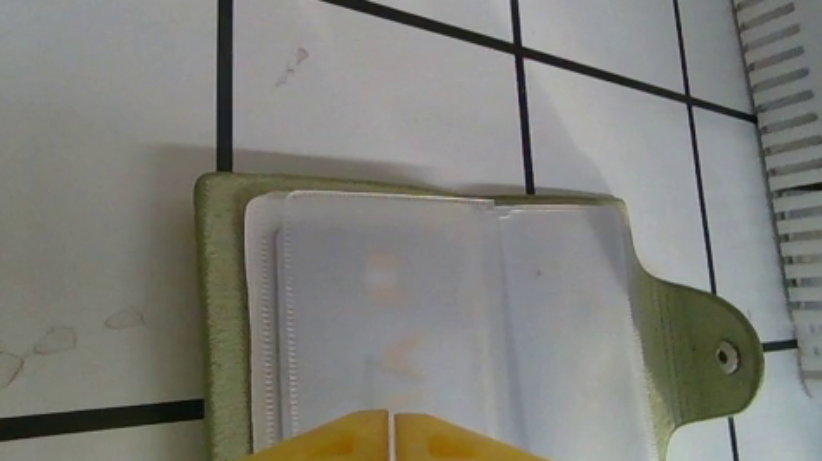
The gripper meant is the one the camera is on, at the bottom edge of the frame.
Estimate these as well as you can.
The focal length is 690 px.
Input: Say whether the white slotted tray at pixel (x=810, y=158) is less than 20cm from the pincer tips.
[A] Yes [B] No
Output: [B] No
